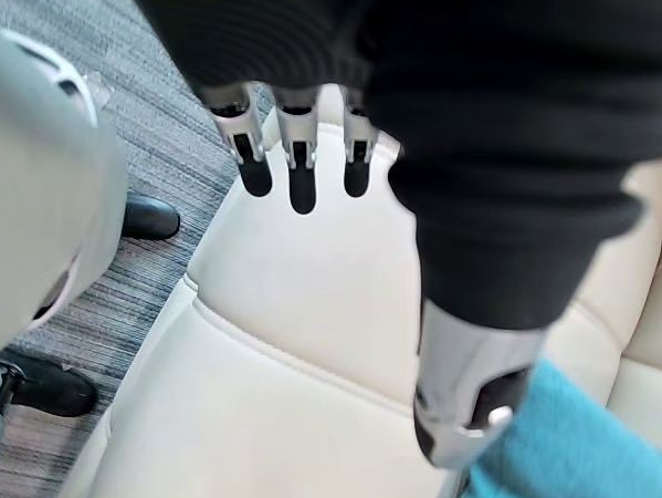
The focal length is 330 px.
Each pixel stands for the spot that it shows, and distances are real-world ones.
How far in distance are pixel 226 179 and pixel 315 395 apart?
1.544 ft

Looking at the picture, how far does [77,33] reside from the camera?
525mm

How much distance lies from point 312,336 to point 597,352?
0.403m

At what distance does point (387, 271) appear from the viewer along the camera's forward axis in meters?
0.269

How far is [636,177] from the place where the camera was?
0.436m

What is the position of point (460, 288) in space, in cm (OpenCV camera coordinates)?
(2.4, 0.7, 6.2)

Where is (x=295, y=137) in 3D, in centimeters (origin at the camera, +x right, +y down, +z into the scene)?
(-1.5, -4.8, 14.6)

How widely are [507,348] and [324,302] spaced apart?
0.654ft

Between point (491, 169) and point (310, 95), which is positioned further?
point (310, 95)

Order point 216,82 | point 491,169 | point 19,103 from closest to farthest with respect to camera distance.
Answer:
point 491,169 → point 216,82 → point 19,103

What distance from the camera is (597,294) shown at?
414mm

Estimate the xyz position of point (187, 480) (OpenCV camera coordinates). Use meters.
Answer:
(-0.101, 0.163, 0.233)

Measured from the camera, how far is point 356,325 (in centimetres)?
26.1

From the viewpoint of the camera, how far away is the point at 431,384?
78 millimetres

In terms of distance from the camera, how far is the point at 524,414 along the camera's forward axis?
0.293 m

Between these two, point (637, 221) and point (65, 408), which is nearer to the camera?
point (637, 221)

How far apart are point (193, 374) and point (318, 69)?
0.852 feet

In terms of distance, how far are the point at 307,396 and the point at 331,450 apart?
4.7cm

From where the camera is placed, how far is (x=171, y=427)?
252mm

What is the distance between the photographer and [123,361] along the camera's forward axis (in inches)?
22.20

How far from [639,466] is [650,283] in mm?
401

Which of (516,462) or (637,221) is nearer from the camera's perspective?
(637,221)

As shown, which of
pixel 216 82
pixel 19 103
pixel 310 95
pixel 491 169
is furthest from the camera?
pixel 19 103
